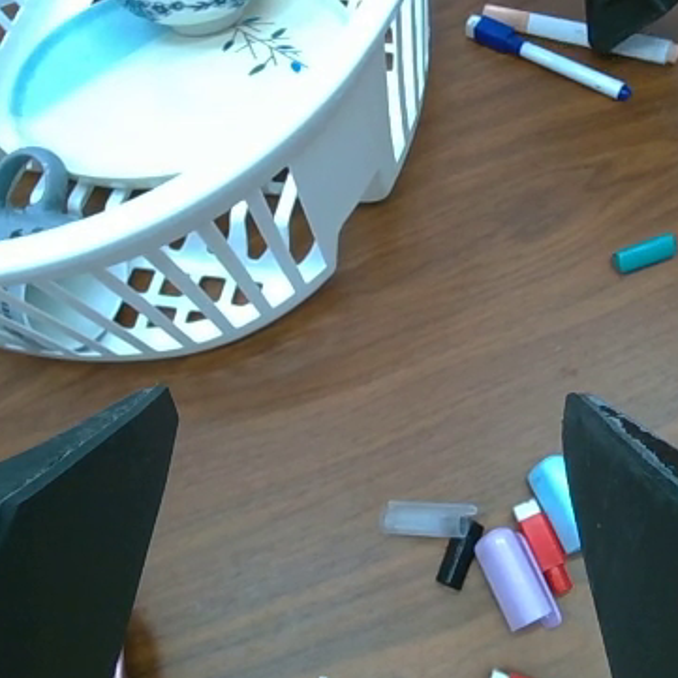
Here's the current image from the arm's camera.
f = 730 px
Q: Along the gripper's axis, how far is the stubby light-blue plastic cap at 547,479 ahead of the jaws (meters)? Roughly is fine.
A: Moving straight along its axis, the tool tip reaches the level of the stubby light-blue plastic cap at 547,479 after 0.07 m.
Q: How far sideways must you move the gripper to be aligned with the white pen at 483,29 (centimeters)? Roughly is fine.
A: Relative to the jaws, the side-to-side position of the white pen at 483,29 is 6 cm right.
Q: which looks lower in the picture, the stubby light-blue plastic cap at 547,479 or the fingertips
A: In the picture, the stubby light-blue plastic cap at 547,479 appears lower than the fingertips.
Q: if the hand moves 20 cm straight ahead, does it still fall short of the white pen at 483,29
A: yes
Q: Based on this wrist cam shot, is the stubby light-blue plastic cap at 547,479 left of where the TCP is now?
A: no
